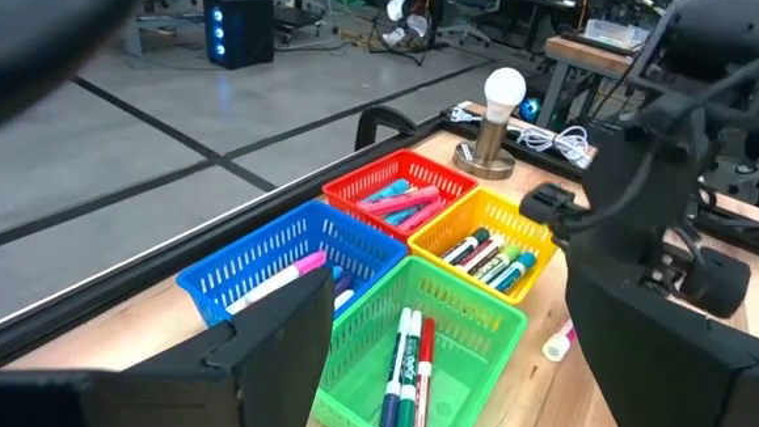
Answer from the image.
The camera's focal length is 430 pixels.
A gripper closing on the white bulb at 506,80 needs an opening of about 0.06 m.
The image puts the red marker at 428,341 at a depth of 0.36 m.
